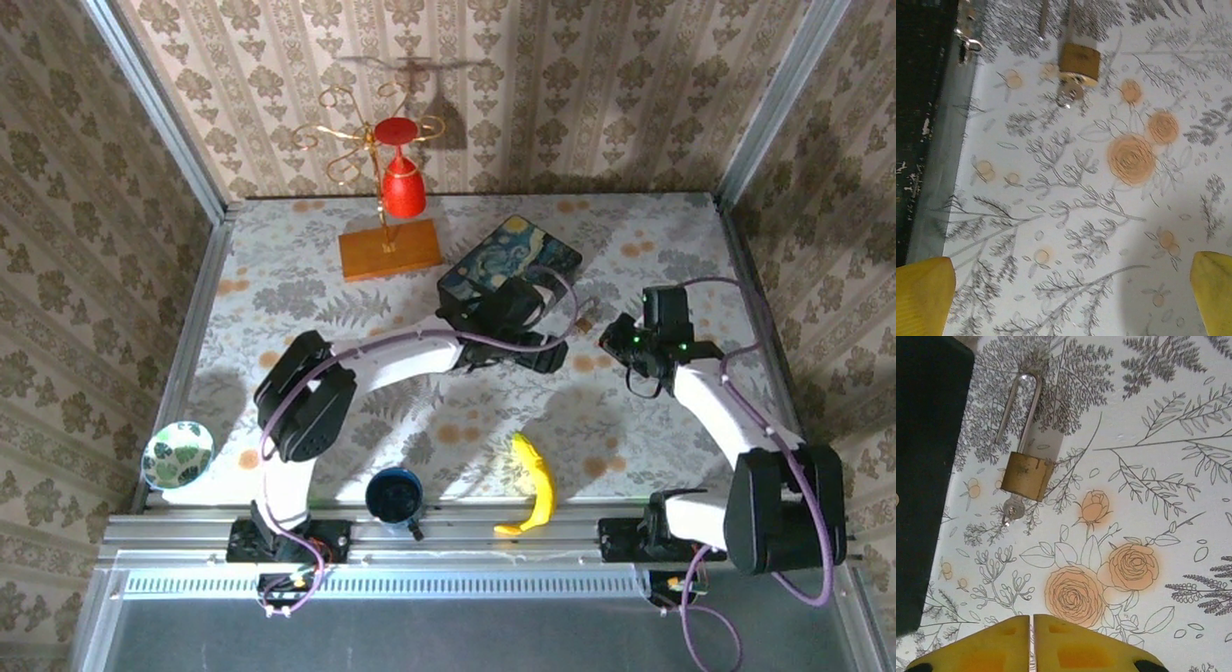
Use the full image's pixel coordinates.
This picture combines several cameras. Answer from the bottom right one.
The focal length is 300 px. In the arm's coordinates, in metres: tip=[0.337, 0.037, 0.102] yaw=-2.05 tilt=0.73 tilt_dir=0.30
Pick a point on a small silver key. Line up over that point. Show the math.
Small silver key: pixel (1013, 511)
Spot straight below the gripper: (1115, 584)
Offset right in the image ≈ -0.068 m
Offset up in the image ≈ 0.046 m
Image right, in the arm's axes = (cos(yaw), sin(yaw)) = (cos(-2.05), sin(-2.05)) = (-0.461, -0.887)
Image up, in the arm's axes = (-sin(yaw), cos(yaw)) = (0.887, -0.461)
Move = offset right × image right + offset up × image up = -0.068 × (-0.461, -0.887) + 0.046 × (0.887, -0.461) = (0.072, 0.039) m
Target = tip + move = (0.337, 0.037) + (0.072, 0.039) = (0.409, 0.076) m
Distance to move = √(0.072² + 0.039²) = 0.082 m
Lined up before moving (within 0.02 m)? 0.082 ≥ 0.02, so no
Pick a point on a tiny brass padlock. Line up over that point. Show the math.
Tiny brass padlock: pixel (1026, 475)
Spot straight below the gripper: (1115, 584)
Offset right in the image ≈ -0.048 m
Offset up in the image ≈ 0.065 m
Image right, in the arm's axes = (cos(yaw), sin(yaw)) = (cos(-2.05), sin(-2.05)) = (-0.461, -0.887)
Image up, in the arm's axes = (-sin(yaw), cos(yaw)) = (0.887, -0.461)
Move = offset right × image right + offset up × image up = -0.048 × (-0.461, -0.887) + 0.065 × (0.887, -0.461) = (0.080, 0.013) m
Target = tip + move = (0.337, 0.037) + (0.080, 0.013) = (0.417, 0.050) m
Distance to move = √(0.080² + 0.013²) = 0.081 m
Lined up before moving (within 0.02 m)? 0.081 ≥ 0.02, so no
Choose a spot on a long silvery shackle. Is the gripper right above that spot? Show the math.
Long silvery shackle: pixel (1032, 413)
Spot straight below the gripper: (1115, 584)
Offset right in the image ≈ -0.048 m
Offset up in the image ≈ 0.108 m
Image right, in the arm's axes = (cos(yaw), sin(yaw)) = (cos(-2.05), sin(-2.05)) = (-0.461, -0.887)
Image up, in the arm's axes = (-sin(yaw), cos(yaw)) = (0.887, -0.461)
Move = offset right × image right + offset up × image up = -0.048 × (-0.461, -0.887) + 0.108 × (0.887, -0.461) = (0.118, -0.007) m
Target = tip + move = (0.337, 0.037) + (0.118, -0.007) = (0.455, 0.030) m
Distance to move = √(0.118² + (-0.007)²) = 0.118 m
Lined up (within 0.02 m)? 0.118 ≥ 0.02, so no
